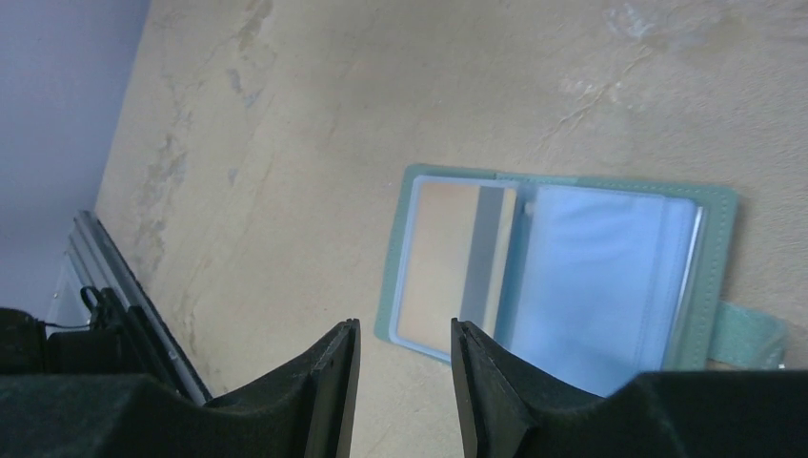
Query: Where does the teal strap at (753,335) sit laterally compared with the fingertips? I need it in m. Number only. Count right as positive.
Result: 0.127
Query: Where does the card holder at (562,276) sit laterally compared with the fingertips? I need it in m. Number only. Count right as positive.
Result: 0.069
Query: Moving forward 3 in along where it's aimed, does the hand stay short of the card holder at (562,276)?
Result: No.
